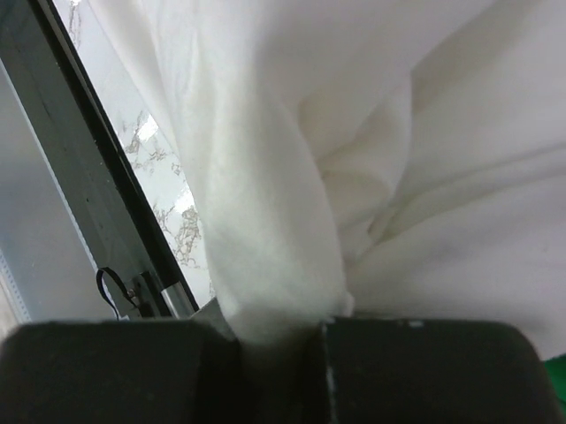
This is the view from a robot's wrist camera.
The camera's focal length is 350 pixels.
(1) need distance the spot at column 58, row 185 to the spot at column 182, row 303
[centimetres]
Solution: around 23.9 cm
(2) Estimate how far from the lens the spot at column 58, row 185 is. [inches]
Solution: around 17.4 in
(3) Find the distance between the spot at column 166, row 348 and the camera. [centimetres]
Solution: around 3.3 cm
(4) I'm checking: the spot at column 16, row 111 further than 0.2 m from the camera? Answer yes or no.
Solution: yes
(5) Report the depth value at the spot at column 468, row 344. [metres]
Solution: around 0.033 m
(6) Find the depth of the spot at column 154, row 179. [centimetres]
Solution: around 32.4 cm
